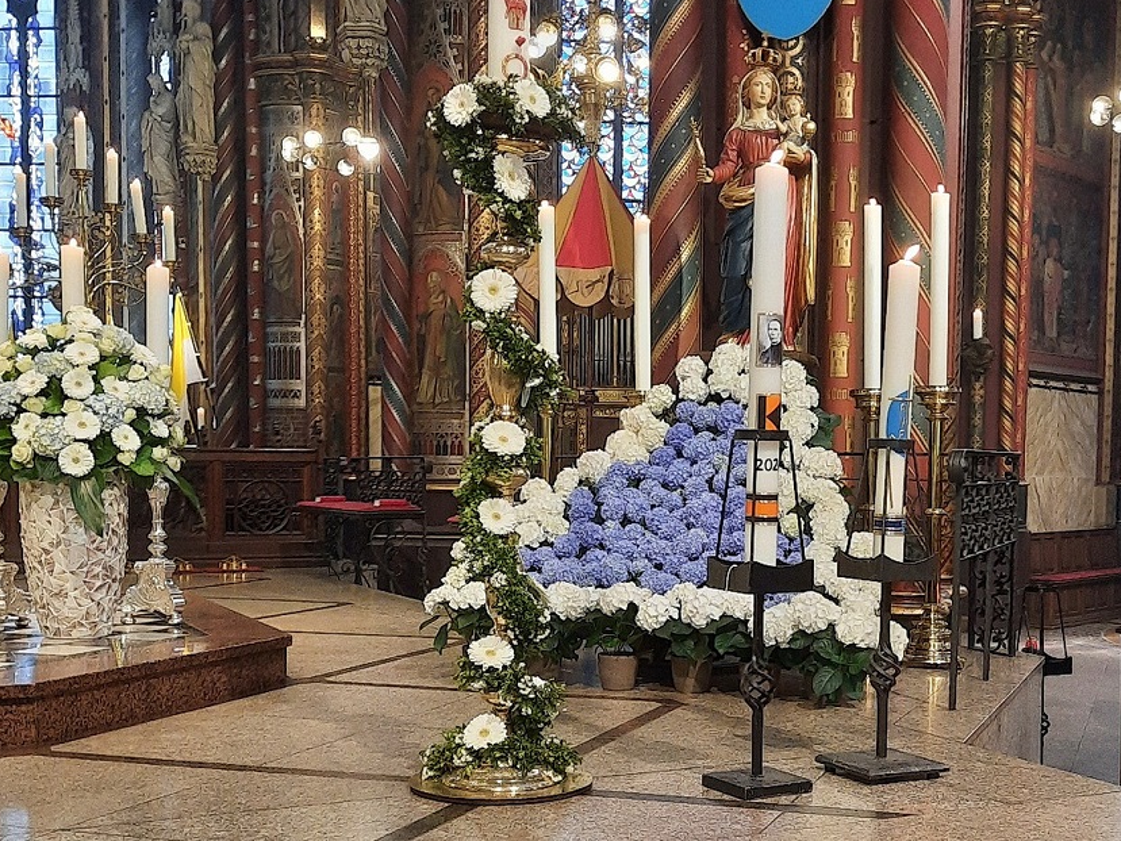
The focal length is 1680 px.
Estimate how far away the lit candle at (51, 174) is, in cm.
760.5
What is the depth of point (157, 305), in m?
5.992
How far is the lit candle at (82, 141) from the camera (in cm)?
749.4
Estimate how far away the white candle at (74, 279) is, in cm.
574.6
